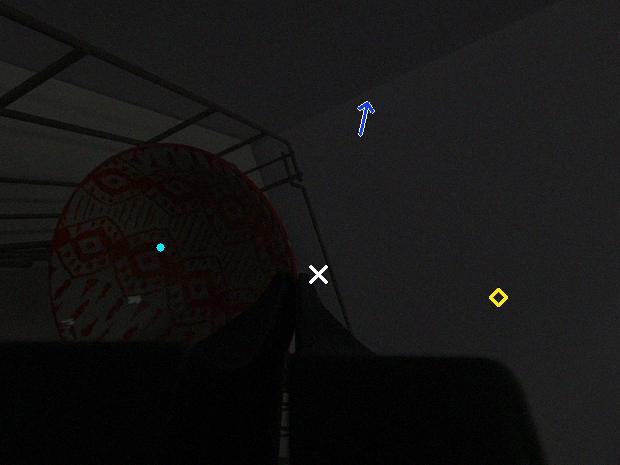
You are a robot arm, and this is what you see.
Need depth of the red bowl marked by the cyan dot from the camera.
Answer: 192 millimetres.
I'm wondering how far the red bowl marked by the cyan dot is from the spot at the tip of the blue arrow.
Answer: 612 millimetres.
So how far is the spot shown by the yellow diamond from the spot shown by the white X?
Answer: 335 millimetres.
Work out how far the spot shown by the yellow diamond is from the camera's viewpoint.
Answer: 674 millimetres.
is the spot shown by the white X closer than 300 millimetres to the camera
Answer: No.
